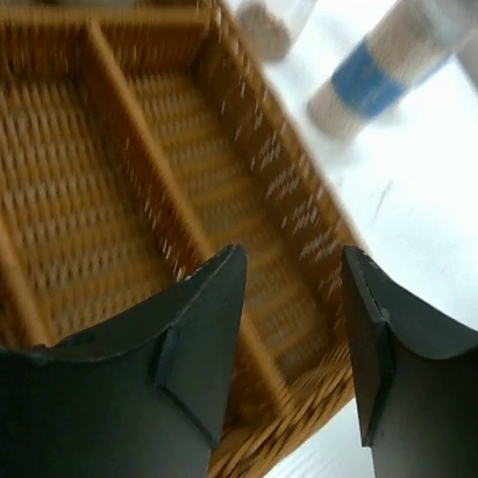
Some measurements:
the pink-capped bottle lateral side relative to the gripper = left
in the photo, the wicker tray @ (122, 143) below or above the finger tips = above
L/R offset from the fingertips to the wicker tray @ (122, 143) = 4.3 in to the left
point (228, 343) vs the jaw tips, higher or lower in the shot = lower
